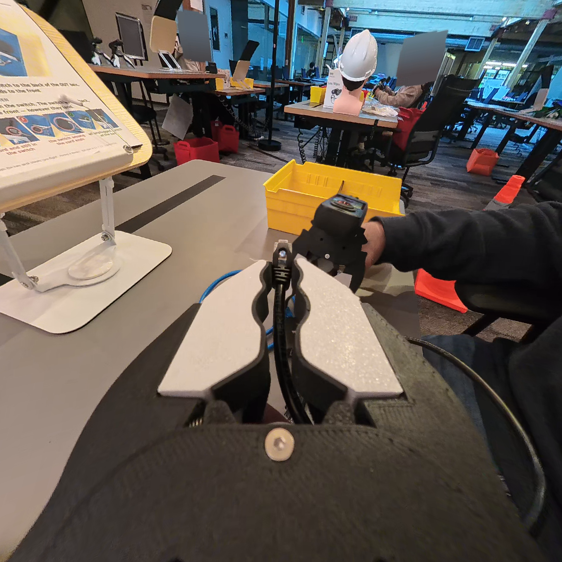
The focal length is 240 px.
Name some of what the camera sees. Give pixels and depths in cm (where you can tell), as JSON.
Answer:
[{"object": "white document stand", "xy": [82, 273], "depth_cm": 37.9}, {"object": "desk", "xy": [197, 212], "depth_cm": 58.1}, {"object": "yellow bin", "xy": [331, 188]}, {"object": "orange cone", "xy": [506, 191], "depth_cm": 108.6}, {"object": "black cord", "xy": [281, 334]}, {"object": "white hard hat", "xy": [359, 54], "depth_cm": 131.4}]

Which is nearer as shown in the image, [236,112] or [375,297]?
[375,297]

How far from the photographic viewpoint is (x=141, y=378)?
66 millimetres

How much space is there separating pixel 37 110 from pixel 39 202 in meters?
2.39

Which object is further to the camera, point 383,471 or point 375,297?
point 375,297

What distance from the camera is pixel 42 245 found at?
44.2 centimetres

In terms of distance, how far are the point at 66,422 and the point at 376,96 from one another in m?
3.00

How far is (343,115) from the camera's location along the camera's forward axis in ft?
5.00

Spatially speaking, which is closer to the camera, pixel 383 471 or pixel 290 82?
pixel 383 471

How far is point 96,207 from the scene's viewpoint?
1.833ft

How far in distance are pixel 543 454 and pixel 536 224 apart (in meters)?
0.27

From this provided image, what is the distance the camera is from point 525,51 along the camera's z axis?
4.92 meters

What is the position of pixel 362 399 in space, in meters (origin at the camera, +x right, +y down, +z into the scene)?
(0.021, 0.031, 0.062)

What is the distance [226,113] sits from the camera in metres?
3.28

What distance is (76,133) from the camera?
1.022 ft

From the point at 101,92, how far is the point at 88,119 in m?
0.07

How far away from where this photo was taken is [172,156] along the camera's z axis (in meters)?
3.09

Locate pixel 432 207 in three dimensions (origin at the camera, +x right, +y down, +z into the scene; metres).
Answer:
(1.636, -0.792, 2.547)
